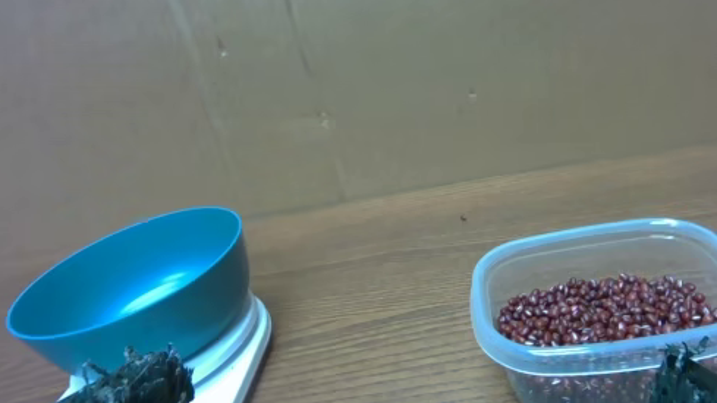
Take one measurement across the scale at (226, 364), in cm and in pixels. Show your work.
Actual size: about 4.2 cm
Opposite edges: (193, 371), (247, 394)
Apparent size = sqrt((247 - 193)^2 + (394 - 371)^2) = 59 px
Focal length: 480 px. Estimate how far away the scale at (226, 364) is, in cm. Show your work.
Depth = focal length * actual size / apparent size = 480 * 4.2 / 59 = 34.2 cm
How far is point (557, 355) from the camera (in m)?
0.237
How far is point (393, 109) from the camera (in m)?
0.597
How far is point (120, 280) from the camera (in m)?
0.417
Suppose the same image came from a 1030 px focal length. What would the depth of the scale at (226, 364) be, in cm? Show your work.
Depth = focal length * actual size / apparent size = 1030 * 4.2 / 59 = 73.3 cm
